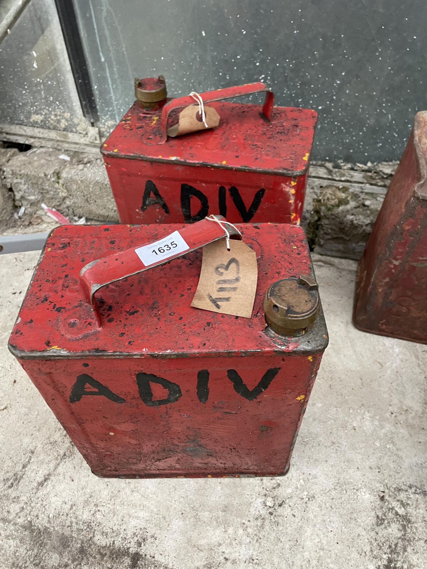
Query: What's the distance from my viewpoint to the handwritten tag at column 227, row 279 (mm)? Digits only.
Result: 499
Query: What's the depth of the brass cap at column 292, row 305 in this frame (mm)? Digits only.
Result: 455
Query: How far is the second red fuel can at column 209, row 158 from where the picture was taken (mm)? Digits only.
Result: 621
Query: When you look at this photo, can you tell me which of the two, the point at column 349, row 135 or the point at column 293, row 385, is positioned farther away from the camera that took it?
Result: point at column 349, row 135
